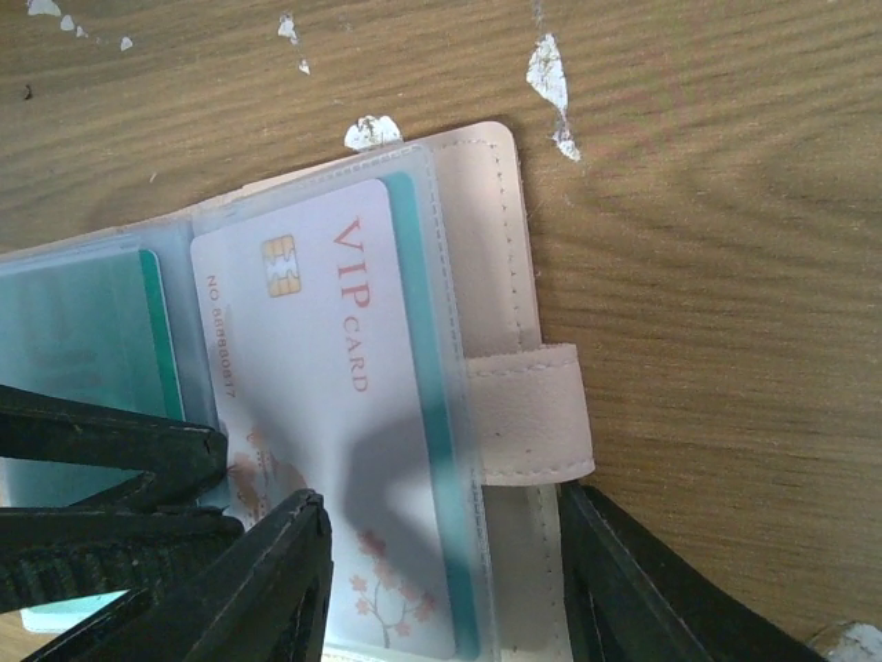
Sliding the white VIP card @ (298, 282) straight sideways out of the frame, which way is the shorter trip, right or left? left
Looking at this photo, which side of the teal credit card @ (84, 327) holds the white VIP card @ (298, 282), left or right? right
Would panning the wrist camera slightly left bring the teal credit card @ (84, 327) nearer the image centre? yes
